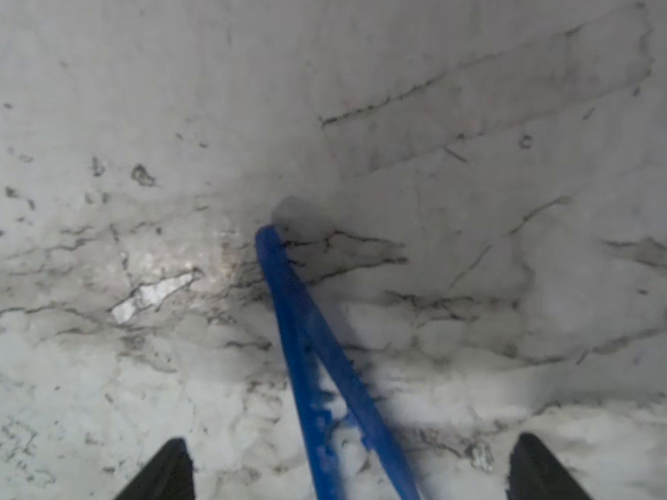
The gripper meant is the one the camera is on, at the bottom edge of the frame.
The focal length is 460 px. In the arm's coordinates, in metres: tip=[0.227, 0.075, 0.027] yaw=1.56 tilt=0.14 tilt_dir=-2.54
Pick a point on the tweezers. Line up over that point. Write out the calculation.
Tweezers: pixel (310, 340)
Where the gripper would land: (343, 414)
Gap right in the picture ≈ -0.006 m
Gap up in the picture ≈ 0.021 m
Picture right, in the arm's axes = (cos(yaw), sin(yaw)) = (cos(1.56), sin(1.56)) = (0.011, 1.000)
Picture up, in the arm's axes = (-sin(yaw), cos(yaw)) = (-1.000, 0.011)
Move = gap right · picture right + gap up · picture up = -0.006 · (0.011, 1.000) + 0.021 · (-1.000, 0.011) = (-0.021, -0.006) m
Goal = tip + move = (0.227, 0.075) + (-0.021, -0.006) = (0.206, 0.069) m
Distance to move = √((-0.021)² + (-0.006)²) = 0.022 m
Lined up before the move (within 0.02 m)? 0.022 ≥ 0.02, so no
